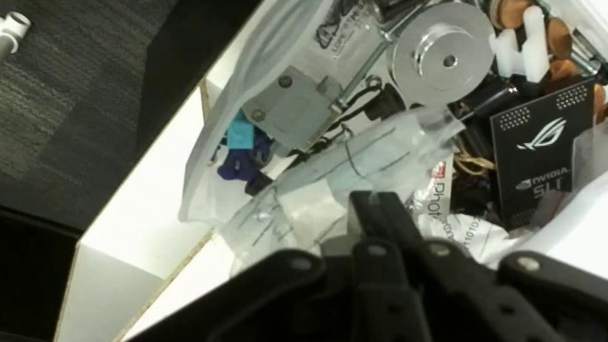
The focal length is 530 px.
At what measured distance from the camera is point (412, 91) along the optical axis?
234 millimetres

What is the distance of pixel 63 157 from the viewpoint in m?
1.200

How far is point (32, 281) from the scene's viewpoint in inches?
43.54

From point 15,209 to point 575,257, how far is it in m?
1.290

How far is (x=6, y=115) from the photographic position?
3.688ft

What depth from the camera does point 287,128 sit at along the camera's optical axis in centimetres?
22.8

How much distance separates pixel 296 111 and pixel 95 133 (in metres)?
1.070

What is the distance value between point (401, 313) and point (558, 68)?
0.187m

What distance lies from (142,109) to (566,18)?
0.714m

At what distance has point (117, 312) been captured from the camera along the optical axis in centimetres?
68.0

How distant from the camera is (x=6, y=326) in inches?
38.41

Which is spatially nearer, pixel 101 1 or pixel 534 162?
pixel 534 162

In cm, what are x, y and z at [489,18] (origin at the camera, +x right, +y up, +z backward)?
(7.7, 6.3, -22.8)

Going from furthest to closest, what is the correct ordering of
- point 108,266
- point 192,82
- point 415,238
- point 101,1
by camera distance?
point 101,1, point 108,266, point 192,82, point 415,238

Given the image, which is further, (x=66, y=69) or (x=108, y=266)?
(x=66, y=69)

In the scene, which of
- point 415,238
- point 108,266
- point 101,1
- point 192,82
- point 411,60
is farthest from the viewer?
point 101,1

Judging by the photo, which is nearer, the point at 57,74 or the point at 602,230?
the point at 602,230

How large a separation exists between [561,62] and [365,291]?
0.184 metres

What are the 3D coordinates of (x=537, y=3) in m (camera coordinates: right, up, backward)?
(0.095, 0.069, -0.227)

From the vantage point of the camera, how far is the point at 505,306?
0.099 meters

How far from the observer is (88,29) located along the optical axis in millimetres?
1072

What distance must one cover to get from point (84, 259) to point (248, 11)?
1.305ft

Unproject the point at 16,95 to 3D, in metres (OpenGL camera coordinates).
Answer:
(-0.607, 0.160, -1.107)
